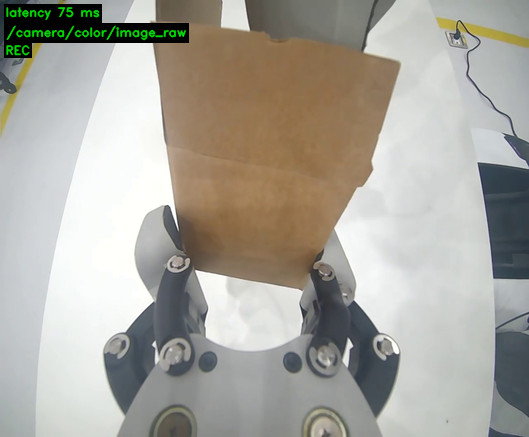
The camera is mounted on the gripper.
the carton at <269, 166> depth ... 71 millimetres
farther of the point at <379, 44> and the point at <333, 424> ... the point at <379, 44>
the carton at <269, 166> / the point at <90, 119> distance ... 370 millimetres
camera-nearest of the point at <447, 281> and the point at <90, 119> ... the point at <447, 281>
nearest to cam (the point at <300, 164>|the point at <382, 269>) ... the point at <300, 164>
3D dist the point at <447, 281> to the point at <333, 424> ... 291 millimetres
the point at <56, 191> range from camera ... 1015 millimetres
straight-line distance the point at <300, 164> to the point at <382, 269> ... 234 millimetres
